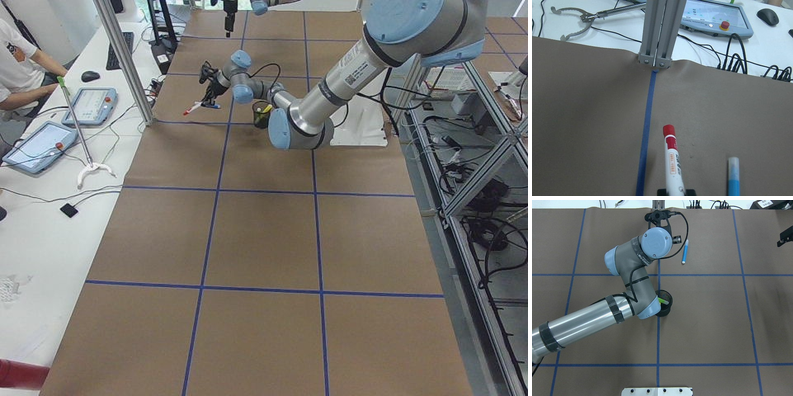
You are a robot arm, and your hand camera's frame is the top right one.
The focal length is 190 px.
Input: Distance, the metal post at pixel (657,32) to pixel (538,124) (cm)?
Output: 24 centimetres
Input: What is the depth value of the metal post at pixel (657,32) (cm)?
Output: 34 centimetres
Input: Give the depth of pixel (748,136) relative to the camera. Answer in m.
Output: 0.34 metres
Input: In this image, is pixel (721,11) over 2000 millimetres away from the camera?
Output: nope
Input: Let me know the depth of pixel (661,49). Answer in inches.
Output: 14 inches
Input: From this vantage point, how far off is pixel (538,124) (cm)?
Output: 28 centimetres
